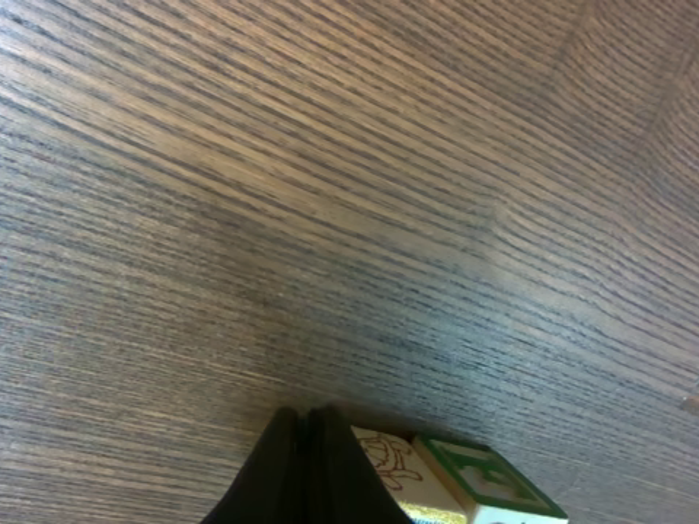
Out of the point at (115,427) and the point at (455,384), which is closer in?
The point at (115,427).
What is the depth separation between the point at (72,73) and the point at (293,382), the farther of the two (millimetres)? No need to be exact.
28 millimetres.
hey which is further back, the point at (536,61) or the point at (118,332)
The point at (536,61).
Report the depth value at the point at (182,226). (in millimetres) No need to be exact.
100 millimetres.
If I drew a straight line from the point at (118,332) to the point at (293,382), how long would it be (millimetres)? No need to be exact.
43 millimetres.
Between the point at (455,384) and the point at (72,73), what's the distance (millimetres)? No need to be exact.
118 millimetres.
